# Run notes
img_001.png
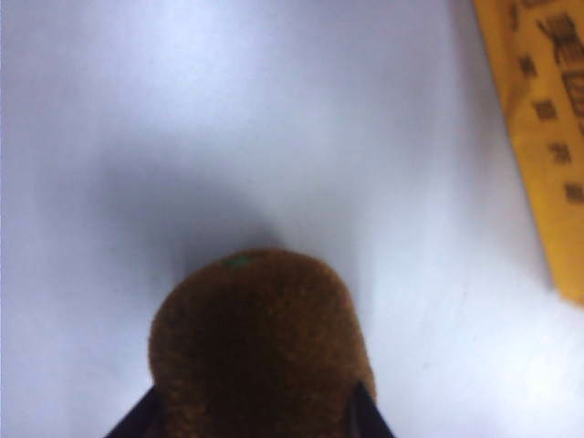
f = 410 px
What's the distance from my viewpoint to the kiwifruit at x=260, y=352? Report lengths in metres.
0.089
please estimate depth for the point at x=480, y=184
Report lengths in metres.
0.135
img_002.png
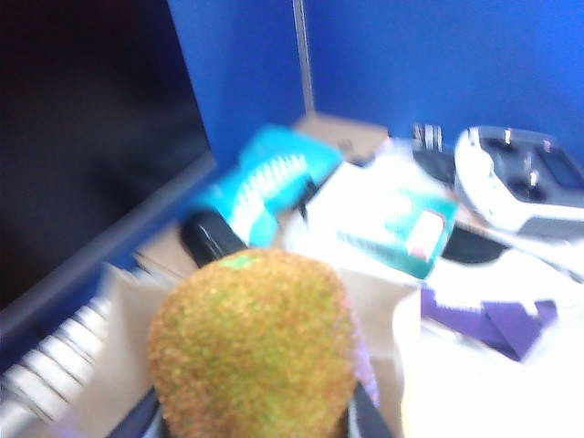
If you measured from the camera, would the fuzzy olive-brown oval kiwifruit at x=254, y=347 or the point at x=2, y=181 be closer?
fuzzy olive-brown oval kiwifruit at x=254, y=347
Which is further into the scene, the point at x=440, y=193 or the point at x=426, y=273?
point at x=440, y=193
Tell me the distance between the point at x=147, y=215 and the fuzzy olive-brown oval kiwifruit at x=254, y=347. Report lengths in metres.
0.362
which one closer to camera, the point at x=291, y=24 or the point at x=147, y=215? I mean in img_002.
point at x=147, y=215
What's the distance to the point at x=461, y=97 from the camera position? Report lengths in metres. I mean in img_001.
0.127
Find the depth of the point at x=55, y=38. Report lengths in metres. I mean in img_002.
0.291
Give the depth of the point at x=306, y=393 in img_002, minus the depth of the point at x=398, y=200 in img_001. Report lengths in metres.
-0.054
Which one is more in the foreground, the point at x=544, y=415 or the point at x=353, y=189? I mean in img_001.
point at x=353, y=189
